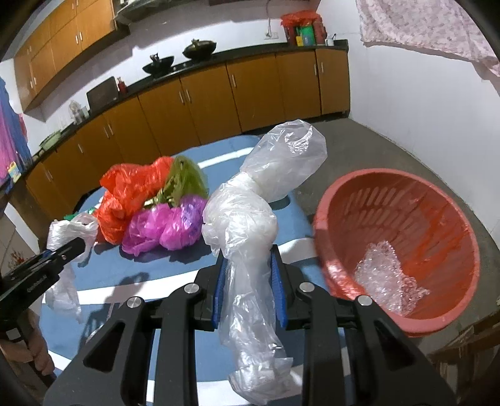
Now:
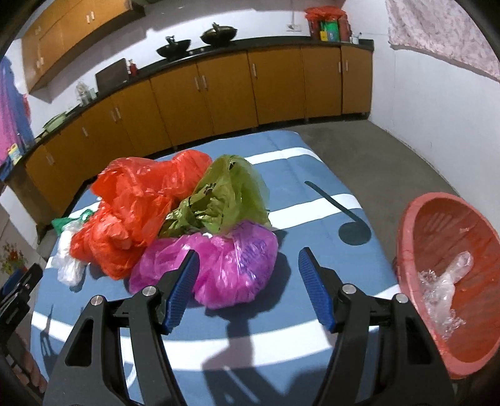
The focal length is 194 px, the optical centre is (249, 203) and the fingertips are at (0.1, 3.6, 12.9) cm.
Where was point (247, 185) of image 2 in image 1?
[192, 174]
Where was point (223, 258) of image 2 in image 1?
[174, 215]
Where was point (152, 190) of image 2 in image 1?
[138, 185]
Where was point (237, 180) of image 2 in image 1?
[184, 171]
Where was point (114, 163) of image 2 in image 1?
[113, 168]
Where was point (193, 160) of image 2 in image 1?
[166, 163]
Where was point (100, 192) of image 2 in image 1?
[105, 184]
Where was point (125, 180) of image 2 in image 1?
[121, 176]
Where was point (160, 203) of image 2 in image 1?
[142, 189]
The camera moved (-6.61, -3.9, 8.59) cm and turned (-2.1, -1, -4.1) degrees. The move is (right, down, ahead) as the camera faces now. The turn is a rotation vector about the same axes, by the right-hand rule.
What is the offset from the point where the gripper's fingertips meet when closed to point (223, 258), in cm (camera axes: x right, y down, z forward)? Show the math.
Match in image 1: (174, 215)
Lens distortion: small
With the camera's turn undone = (174, 215) rotated by (2.1, 1, 4.1) degrees = (178, 203)
Shift in y = 203 - 258 = -55 px
Pixels from centre = 203 - 203 = 0 px
Depth = (focal length * move down - pixels from centre * move ahead) / shift = (194 * (-3.9) - 0 * 8.59) / (-55) = (-756.6 - 0) / (-55) = -756.6 / (-55) = 13.8 cm
Right of the camera ~ -2.0 cm
Down from the camera ~ 4.1 cm
From the fingertips = (right, down, depth) - fingertips = (-2.0, 4.1, 13.8) - (0.1, 3.6, 12.9) = (-2.1, 0.5, 0.9) cm
Is that point where the fingertips would close? maybe
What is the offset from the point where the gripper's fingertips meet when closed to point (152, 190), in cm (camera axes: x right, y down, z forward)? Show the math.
Match in image 1: (138, 185)
Lens distortion: too large to triangulate
Estimated depth ~ 19.9 cm
Right of the camera ~ -11.1 cm
Down from the camera ~ -1.4 cm
From the fingertips = (right, down, depth) - fingertips = (-11.1, -1.4, 19.9) - (0.1, 3.6, 12.9) = (-11.2, -5.0, 7.0) cm
Is that point where the fingertips would close? no
